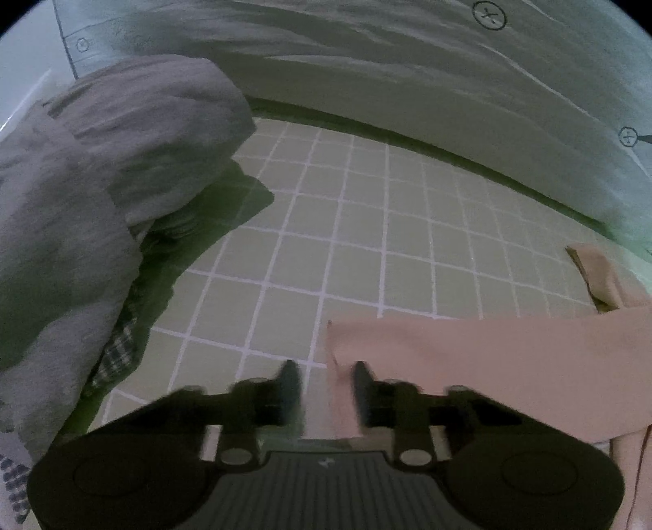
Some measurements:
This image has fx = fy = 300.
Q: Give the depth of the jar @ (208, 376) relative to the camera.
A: This photo doesn't show any jar.
Q: Point to a pink garment, then give the depth in inches.
A: (489, 367), 7.1 in
Q: Where in the image can you see a grey garment?
A: (102, 162)
